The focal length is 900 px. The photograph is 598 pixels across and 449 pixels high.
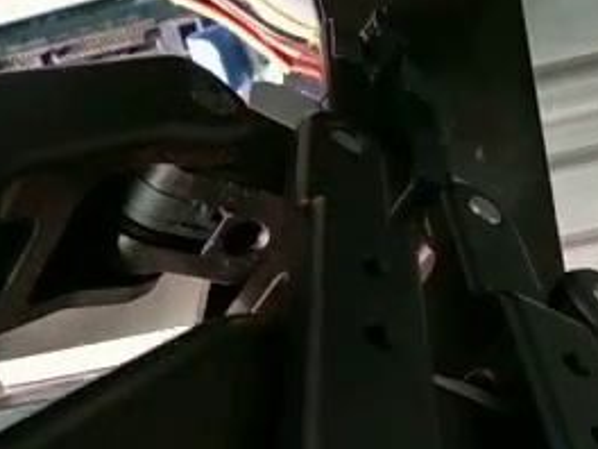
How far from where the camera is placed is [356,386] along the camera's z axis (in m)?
0.080

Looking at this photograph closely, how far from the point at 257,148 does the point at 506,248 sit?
0.037 metres

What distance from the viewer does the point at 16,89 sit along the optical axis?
97 mm

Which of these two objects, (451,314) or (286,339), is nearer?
(286,339)

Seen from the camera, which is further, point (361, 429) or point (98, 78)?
point (98, 78)

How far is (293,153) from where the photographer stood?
0.120 meters

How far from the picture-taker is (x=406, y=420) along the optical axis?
0.079 metres

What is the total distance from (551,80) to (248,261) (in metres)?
0.269

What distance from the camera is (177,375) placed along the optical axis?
0.080 m

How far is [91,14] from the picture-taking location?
191 mm

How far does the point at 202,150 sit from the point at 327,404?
45 mm

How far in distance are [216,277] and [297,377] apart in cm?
3.9

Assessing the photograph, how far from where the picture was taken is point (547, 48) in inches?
13.81

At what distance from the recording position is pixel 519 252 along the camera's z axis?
0.125 meters

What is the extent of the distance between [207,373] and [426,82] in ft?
0.333

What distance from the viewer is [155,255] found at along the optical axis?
11.3 centimetres

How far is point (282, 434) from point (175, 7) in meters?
0.130

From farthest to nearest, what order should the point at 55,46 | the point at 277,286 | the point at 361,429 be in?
the point at 55,46
the point at 277,286
the point at 361,429

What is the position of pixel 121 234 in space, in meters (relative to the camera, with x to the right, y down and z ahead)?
(-0.022, 0.001, 0.112)

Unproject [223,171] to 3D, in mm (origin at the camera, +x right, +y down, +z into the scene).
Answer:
(-10, -7, 116)

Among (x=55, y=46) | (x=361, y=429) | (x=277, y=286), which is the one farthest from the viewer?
(x=55, y=46)

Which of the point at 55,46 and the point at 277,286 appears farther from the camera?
the point at 55,46

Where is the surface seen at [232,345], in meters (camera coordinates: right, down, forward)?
(-0.006, 0.011, 0.086)
